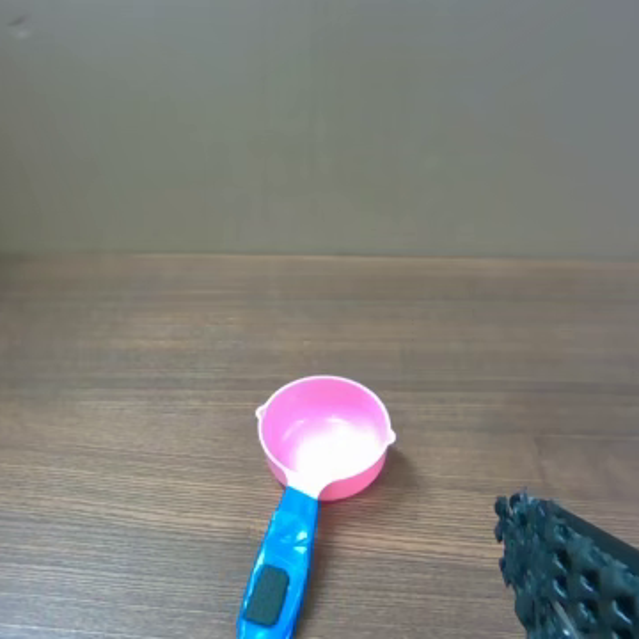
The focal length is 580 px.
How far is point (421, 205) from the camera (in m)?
0.581
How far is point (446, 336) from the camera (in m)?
0.463
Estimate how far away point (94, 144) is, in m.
0.603
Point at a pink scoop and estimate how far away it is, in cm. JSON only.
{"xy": [327, 435], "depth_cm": 35.0}
